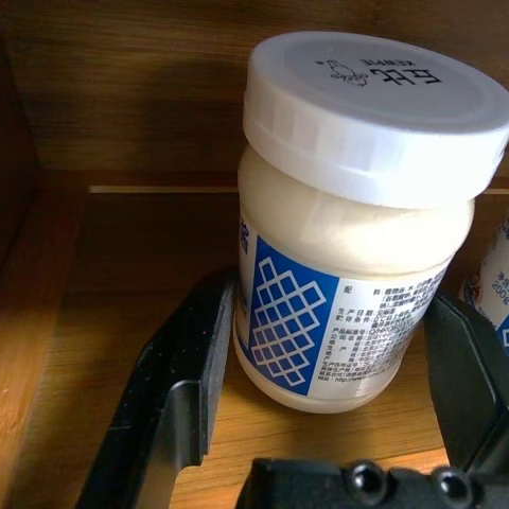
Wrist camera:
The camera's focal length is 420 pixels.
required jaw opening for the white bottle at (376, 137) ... 1.8 inches
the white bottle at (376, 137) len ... 3.7 inches
